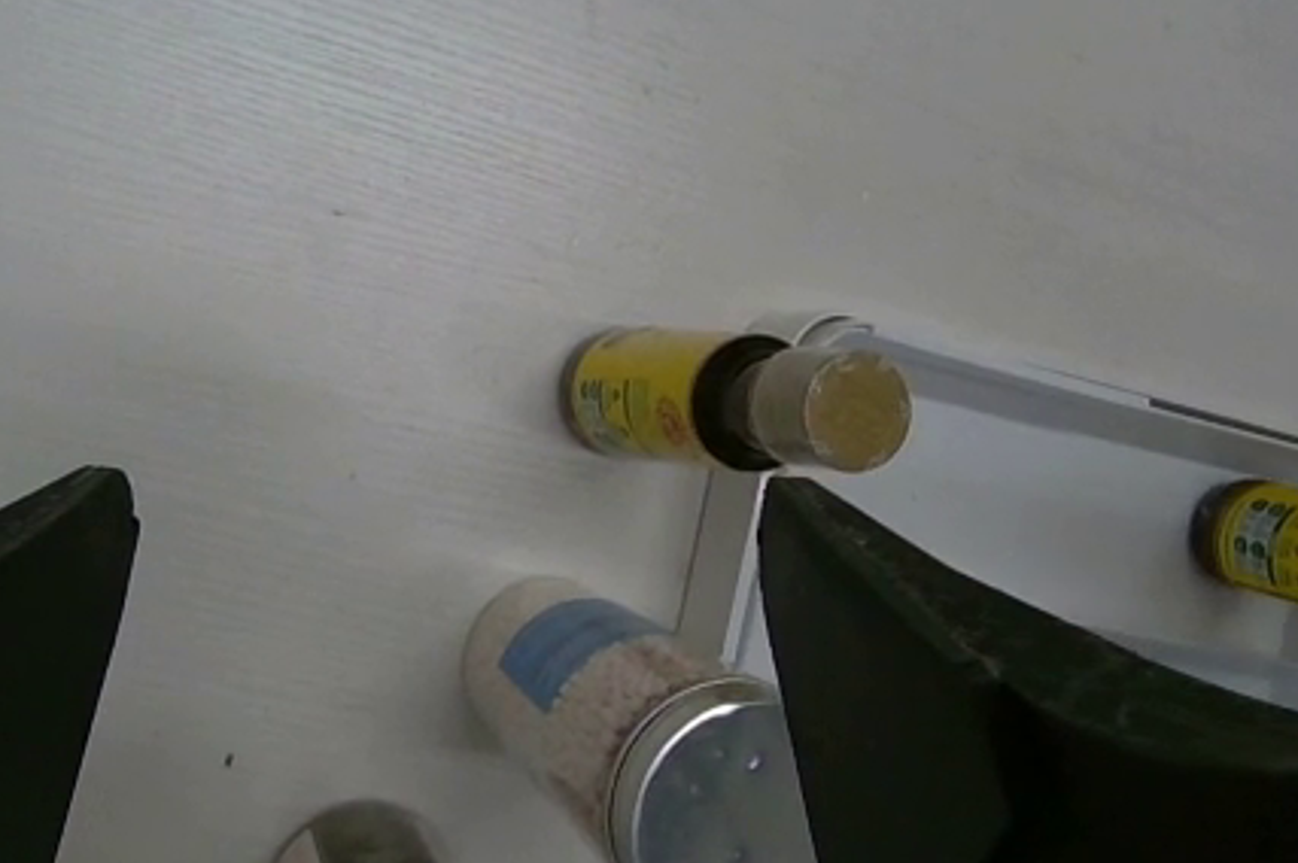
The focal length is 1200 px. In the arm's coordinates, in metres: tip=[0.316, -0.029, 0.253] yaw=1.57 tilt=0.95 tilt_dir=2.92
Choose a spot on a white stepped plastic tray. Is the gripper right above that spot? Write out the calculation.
White stepped plastic tray: pixel (1047, 484)
Where the gripper would land: (254, 440)
Error right in the image ≈ 0.295 m
Error up in the image ≈ -0.018 m
Image right, in the arm's axes = (cos(yaw), sin(yaw)) = (cos(1.57), sin(1.57)) = (0.001, 1.000)
Image up, in the arm's axes = (-sin(yaw), cos(yaw)) = (-1.000, 0.001)
Move = error right · image right + error up · image up = 0.295 · (0.001, 1.000) + (-0.018) · (-1.000, 0.001) = (0.018, 0.295) m
Goal = tip + move = (0.316, -0.029) + (0.018, 0.295) = (0.334, 0.266) m
Length of the move = √(0.018² + 0.295²) = 0.296 m
Lined up (within 0.02 m)? 0.296 ≥ 0.02, so no
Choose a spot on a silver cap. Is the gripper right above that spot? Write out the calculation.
Silver cap: pixel (709, 825)
Where the gripper would land: (254, 440)
Error right in the image ≈ 0.085 m
Error up in the image ≈ -0.080 m
Image right, in the arm's axes = (cos(yaw), sin(yaw)) = (cos(1.57), sin(1.57)) = (0.001, 1.000)
Image up, in the arm's axes = (-sin(yaw), cos(yaw)) = (-1.000, 0.001)
Move = error right · image right + error up · image up = 0.085 · (0.001, 1.000) + (-0.080) · (-1.000, 0.001) = (0.080, 0.085) m
Goal = tip + move = (0.316, -0.029) + (0.080, 0.085) = (0.396, 0.056) m
Length of the move = √(0.080² + 0.085²) = 0.117 m
Lined up (within 0.02 m)? 0.117 ≥ 0.02, so no
